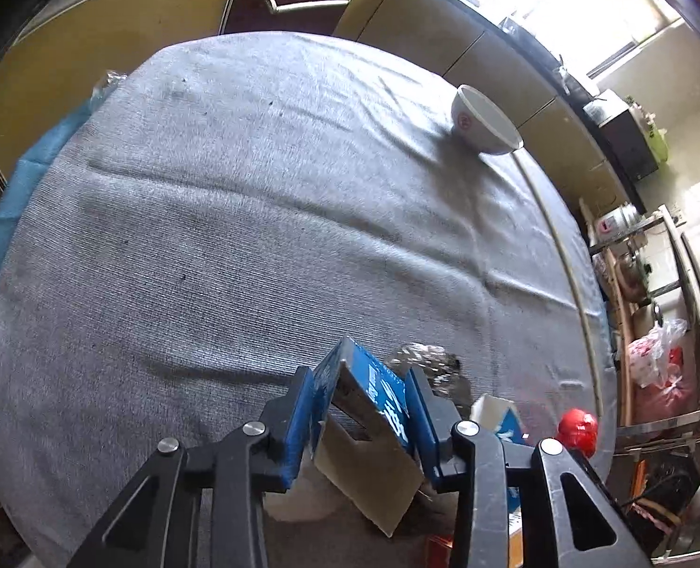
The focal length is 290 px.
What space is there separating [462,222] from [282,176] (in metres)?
0.175

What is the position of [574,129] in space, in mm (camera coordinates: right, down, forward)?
(1042, -754, 901)

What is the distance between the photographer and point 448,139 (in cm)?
32.2

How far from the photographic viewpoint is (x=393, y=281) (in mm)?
203

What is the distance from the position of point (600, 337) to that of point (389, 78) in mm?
555

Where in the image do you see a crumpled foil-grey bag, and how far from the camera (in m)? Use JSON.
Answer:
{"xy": [428, 359], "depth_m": 0.159}

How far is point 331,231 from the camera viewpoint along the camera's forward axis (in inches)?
7.74

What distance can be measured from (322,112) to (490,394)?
11.63 inches

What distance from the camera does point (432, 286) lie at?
218 millimetres

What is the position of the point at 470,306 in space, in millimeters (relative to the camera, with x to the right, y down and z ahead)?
(102, 18, 230)

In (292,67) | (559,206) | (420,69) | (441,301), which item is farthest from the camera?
(559,206)

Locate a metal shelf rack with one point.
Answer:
(663, 307)

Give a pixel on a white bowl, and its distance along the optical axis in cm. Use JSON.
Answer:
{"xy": [486, 126], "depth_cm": 28.4}

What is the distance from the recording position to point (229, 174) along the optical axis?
17.8 cm

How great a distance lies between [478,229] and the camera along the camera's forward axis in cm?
27.4

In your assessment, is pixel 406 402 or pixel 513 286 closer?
pixel 406 402

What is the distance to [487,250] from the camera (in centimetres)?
26.9

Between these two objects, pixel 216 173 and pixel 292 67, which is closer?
pixel 216 173

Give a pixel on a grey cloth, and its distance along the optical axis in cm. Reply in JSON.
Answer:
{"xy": [216, 213], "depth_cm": 16.5}

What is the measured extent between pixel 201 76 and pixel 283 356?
27.0 cm

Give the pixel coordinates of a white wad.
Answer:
(301, 495)

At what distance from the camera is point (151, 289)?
133 millimetres
